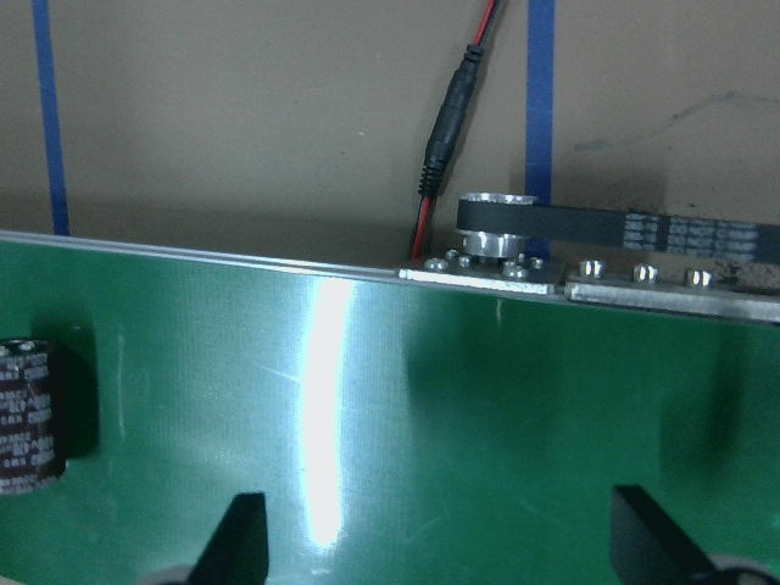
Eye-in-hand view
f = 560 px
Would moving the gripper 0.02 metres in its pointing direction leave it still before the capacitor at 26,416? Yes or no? Yes.
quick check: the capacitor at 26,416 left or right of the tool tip Left.
